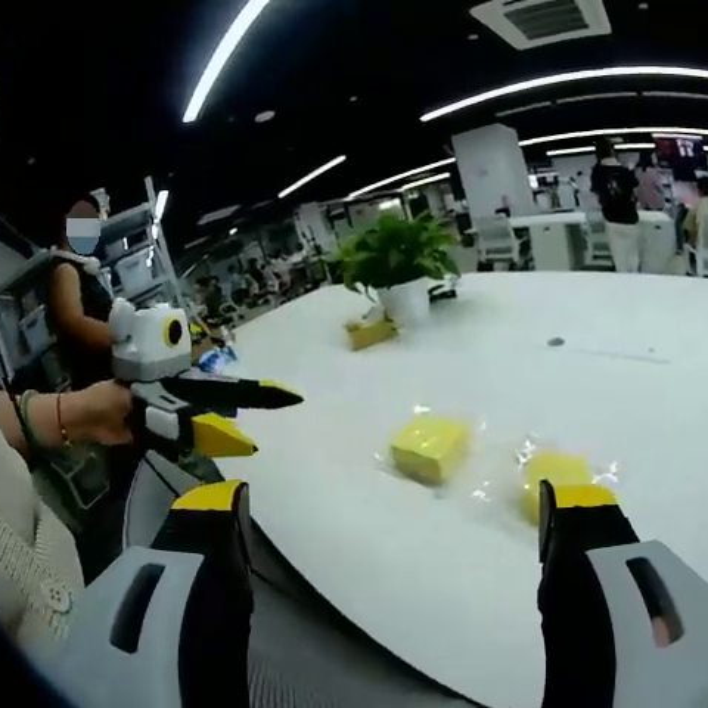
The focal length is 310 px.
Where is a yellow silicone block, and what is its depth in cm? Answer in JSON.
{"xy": [428, 449], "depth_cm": 36.7}
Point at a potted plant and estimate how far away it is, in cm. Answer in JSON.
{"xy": [393, 258], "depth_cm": 78.3}
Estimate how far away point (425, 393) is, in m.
0.560
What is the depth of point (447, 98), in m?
3.174
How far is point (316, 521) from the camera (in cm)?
34.4
